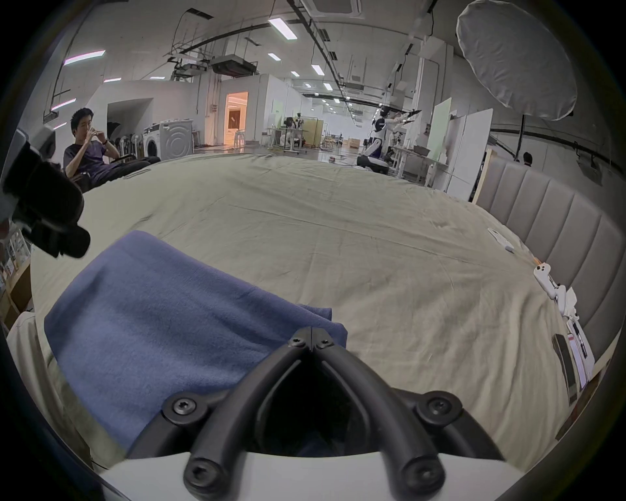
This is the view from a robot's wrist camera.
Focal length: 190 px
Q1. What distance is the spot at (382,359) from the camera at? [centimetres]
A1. 12.4

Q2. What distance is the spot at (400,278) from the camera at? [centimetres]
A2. 20.9

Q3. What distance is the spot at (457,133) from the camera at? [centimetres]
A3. 231.0

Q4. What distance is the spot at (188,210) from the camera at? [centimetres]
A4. 28.0

